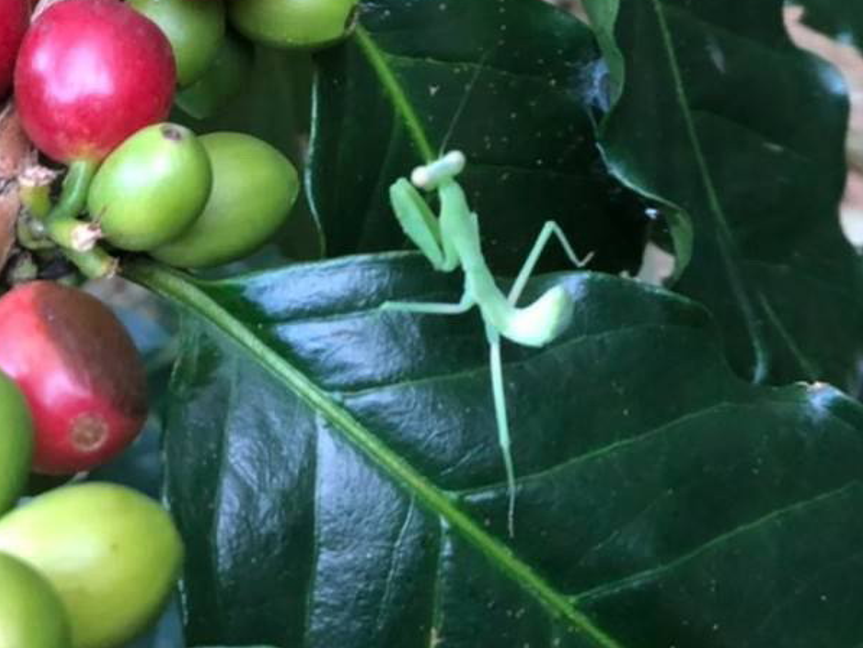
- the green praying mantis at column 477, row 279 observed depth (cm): 15.1
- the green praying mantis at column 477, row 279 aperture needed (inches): 0.6
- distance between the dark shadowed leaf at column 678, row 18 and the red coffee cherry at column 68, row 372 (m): 0.081
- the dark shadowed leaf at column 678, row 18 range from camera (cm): 19.0
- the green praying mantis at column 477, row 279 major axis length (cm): 3.0
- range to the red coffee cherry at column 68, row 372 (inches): 5.4
